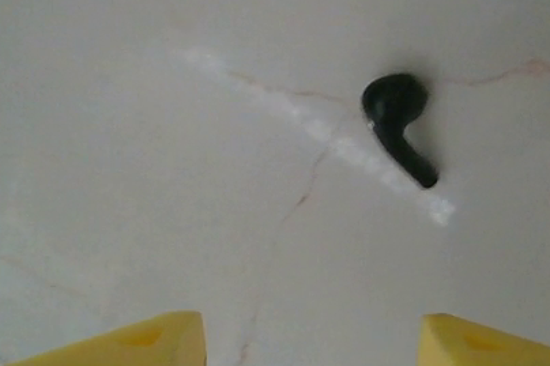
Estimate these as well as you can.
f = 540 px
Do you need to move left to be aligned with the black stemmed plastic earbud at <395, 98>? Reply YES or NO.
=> NO
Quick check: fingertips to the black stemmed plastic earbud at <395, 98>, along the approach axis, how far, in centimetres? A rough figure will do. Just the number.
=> 6
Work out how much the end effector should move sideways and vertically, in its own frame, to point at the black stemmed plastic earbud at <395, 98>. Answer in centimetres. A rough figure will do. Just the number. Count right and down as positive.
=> 2, -2
